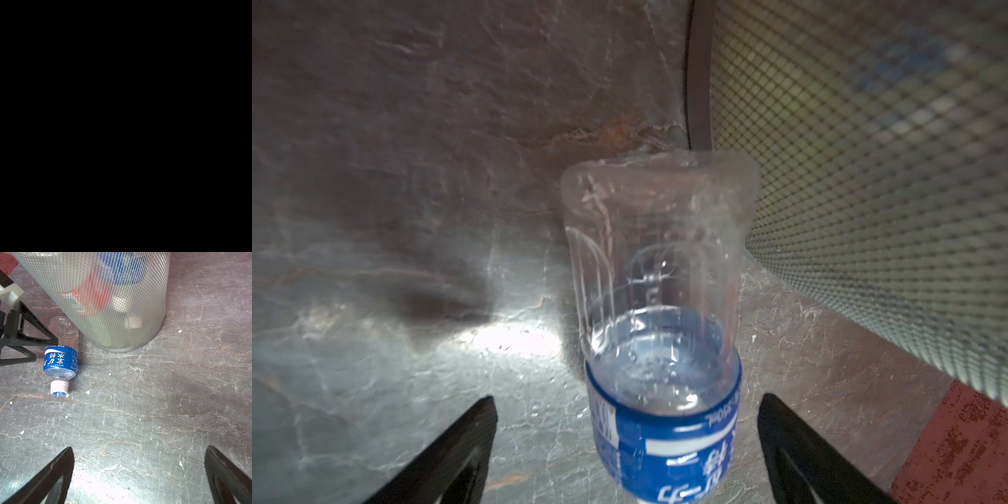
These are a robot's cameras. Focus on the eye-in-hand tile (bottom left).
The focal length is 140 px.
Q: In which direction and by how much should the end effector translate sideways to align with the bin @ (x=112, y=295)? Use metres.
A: left by 0.031 metres
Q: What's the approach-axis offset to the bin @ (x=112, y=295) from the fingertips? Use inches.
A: 6.2 inches
